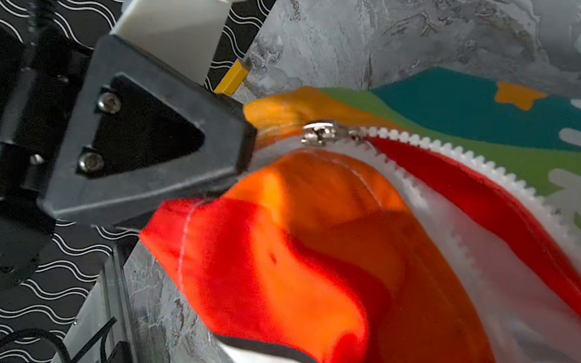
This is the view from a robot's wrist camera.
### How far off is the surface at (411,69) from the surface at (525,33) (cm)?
9.4

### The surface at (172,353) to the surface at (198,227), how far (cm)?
37.6

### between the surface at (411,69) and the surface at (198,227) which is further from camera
surface at (411,69)

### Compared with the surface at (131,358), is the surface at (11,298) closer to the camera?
No.

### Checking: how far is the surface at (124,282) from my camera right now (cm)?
61.6

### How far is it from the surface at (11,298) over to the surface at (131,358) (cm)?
28.6

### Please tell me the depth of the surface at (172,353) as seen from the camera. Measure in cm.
44.3

